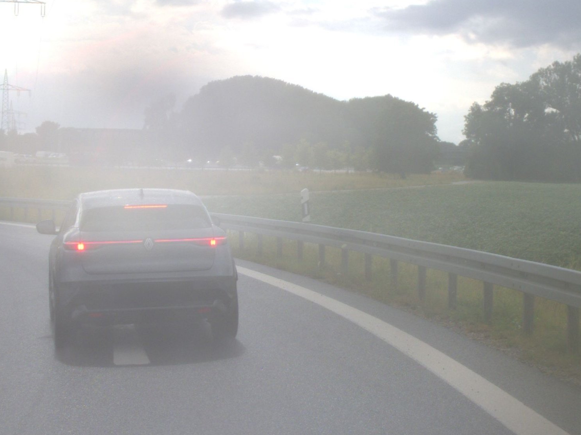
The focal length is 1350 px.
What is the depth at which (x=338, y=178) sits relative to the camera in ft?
74.6

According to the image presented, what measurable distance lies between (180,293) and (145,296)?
309mm

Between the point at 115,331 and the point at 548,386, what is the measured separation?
3.92 metres

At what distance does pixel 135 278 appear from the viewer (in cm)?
1177

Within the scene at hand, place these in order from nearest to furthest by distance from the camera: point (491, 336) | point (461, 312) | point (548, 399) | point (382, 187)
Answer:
1. point (548, 399)
2. point (491, 336)
3. point (461, 312)
4. point (382, 187)

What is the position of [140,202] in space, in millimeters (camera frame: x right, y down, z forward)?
(-1318, -128, 11824)

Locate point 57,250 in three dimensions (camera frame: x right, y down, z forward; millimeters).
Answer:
(-2027, 282, 11708)

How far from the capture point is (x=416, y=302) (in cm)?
1667

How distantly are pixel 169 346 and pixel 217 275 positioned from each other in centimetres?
75

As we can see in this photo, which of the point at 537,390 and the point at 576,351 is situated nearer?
the point at 537,390

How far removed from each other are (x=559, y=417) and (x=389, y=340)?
4.44m

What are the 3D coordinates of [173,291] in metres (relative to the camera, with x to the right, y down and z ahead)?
(-1.03, 0.65, 11.86)

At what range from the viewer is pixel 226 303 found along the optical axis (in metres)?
12.0

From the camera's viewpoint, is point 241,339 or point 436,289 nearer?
point 241,339

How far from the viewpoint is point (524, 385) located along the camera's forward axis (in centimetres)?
1054

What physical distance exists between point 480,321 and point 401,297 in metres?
3.16

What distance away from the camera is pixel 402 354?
38.3 feet

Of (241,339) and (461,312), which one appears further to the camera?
(461,312)

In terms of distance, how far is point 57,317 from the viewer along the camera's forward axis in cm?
1169

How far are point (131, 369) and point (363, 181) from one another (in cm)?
1138

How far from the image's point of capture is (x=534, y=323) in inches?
516

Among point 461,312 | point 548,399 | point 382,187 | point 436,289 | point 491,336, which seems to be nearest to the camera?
point 548,399

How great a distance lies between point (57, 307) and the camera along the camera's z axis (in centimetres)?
1168
